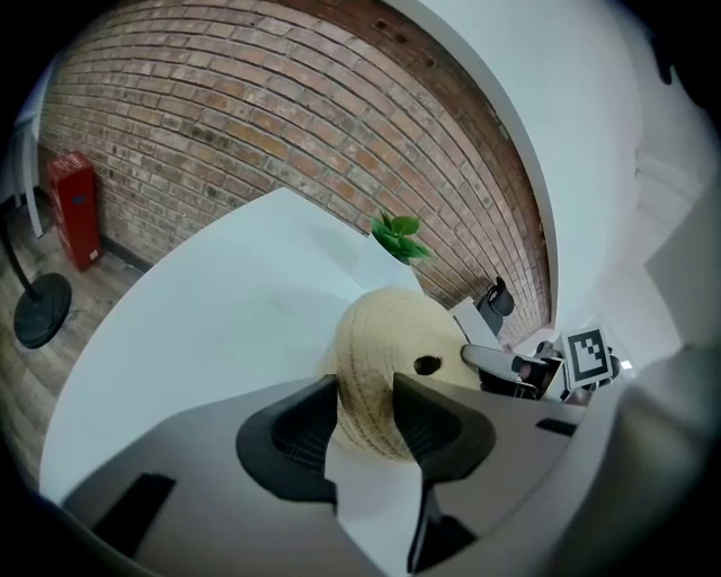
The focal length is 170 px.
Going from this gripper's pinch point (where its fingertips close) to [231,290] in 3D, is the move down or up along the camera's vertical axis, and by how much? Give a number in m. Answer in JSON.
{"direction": "up", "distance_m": 0.054}

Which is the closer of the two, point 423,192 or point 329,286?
point 329,286

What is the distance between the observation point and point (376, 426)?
0.283 ft

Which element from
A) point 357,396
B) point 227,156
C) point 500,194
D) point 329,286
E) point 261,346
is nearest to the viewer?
point 357,396

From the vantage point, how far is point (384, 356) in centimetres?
10.8

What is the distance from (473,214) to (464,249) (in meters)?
0.177

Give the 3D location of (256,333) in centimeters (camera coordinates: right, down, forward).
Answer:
(-11.6, 4.6, 16.4)

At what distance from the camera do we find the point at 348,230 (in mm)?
561

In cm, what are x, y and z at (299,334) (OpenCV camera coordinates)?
(-7.9, 5.4, 19.9)

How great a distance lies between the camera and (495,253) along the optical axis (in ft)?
2.556

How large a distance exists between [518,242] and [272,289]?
116.4 centimetres

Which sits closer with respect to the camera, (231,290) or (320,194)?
(231,290)

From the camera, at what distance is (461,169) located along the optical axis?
508 mm

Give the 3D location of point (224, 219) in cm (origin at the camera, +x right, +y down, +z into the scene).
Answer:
(-23.9, -12.4, 23.4)

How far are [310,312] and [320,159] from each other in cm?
50.9

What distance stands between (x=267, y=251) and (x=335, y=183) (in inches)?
15.77

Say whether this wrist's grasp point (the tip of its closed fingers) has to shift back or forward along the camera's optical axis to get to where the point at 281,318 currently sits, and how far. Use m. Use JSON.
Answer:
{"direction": "forward", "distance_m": 0.087}

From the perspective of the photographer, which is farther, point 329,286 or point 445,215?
point 445,215

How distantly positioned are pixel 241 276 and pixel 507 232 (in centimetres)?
107.4

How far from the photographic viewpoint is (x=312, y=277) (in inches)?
11.23

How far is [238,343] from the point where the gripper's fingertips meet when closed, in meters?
0.137

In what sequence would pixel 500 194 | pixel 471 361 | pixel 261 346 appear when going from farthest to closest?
1. pixel 500 194
2. pixel 471 361
3. pixel 261 346

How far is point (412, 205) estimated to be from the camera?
23.38 inches

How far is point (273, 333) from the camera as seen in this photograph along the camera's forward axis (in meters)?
0.177

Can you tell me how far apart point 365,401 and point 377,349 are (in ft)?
0.109

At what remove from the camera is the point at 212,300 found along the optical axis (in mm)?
151

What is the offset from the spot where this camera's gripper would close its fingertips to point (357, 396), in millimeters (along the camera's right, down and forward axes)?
(-11, 10, -18)
